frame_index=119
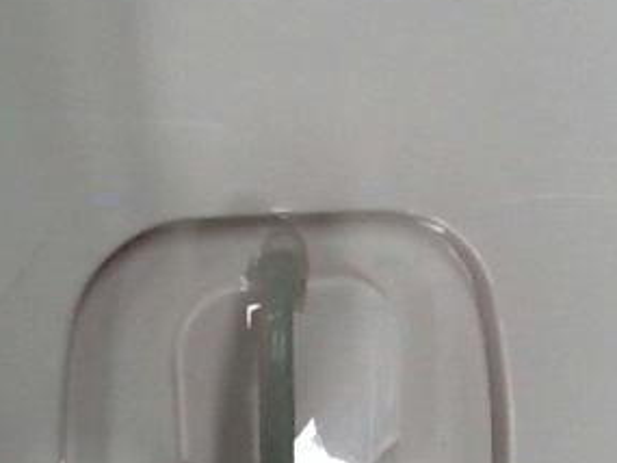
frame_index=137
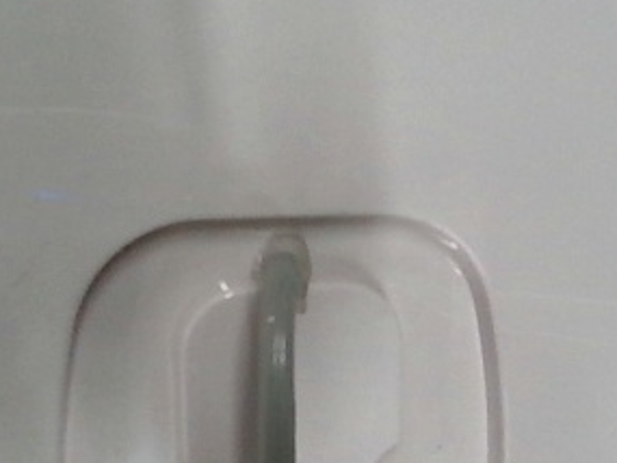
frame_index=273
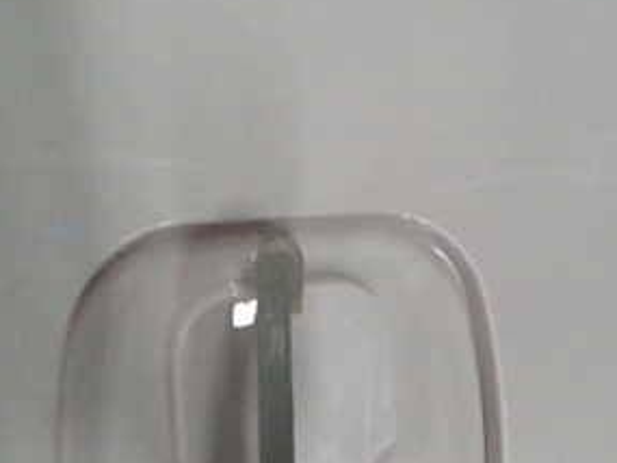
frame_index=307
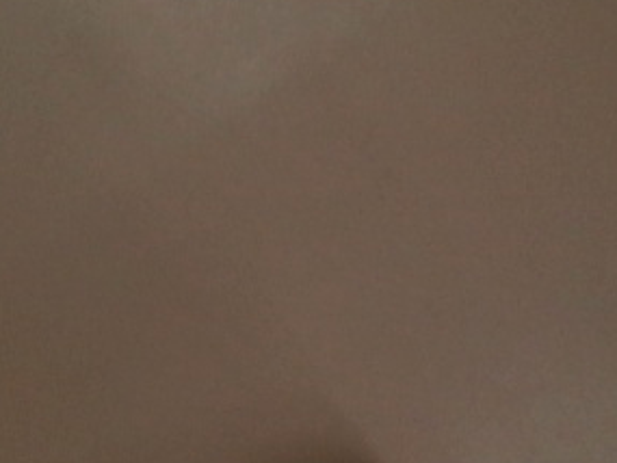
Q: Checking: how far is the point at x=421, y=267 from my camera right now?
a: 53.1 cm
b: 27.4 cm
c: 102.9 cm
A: a
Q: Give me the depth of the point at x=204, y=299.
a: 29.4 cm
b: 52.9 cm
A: b
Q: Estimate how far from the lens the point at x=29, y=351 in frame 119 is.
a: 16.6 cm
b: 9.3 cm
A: a
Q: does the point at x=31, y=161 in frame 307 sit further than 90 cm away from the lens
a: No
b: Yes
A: a
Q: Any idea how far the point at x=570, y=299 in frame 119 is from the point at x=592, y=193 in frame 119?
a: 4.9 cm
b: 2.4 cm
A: b
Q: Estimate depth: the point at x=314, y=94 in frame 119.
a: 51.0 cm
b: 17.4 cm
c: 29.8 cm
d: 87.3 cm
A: b
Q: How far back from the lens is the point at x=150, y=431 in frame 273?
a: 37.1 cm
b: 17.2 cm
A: b
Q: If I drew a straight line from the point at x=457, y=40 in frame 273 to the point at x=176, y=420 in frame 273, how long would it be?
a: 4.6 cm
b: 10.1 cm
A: b
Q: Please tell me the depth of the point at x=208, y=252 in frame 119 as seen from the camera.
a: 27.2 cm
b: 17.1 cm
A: b
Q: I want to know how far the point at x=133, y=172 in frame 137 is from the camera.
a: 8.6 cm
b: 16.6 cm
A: b
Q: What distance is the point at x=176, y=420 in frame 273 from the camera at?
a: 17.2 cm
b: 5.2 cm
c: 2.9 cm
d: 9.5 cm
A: a
